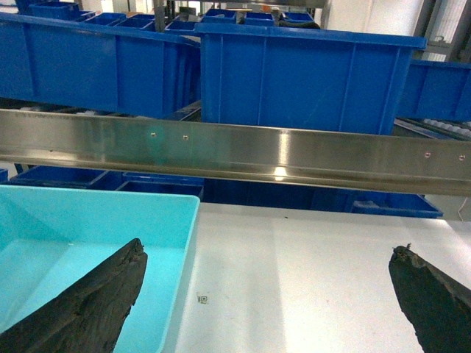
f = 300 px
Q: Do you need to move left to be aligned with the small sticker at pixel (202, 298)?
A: Yes.
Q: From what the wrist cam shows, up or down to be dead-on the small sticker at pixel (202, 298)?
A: Down.
